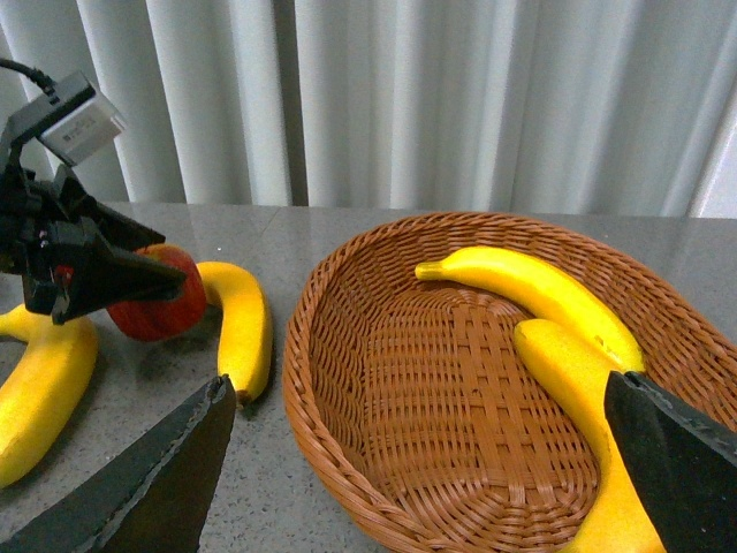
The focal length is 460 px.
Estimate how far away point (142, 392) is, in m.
0.317
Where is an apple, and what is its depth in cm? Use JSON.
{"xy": [157, 319], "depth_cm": 31.8}
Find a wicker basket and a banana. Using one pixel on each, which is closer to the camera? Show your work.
Wicker basket: pixel (420, 419), depth ≈ 28.4 cm
Banana: pixel (521, 277), depth ≈ 37.1 cm
Compare the depths: 28.4 < 37.1
Closer: wicker basket
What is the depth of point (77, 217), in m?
0.284
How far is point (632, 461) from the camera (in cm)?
9.2
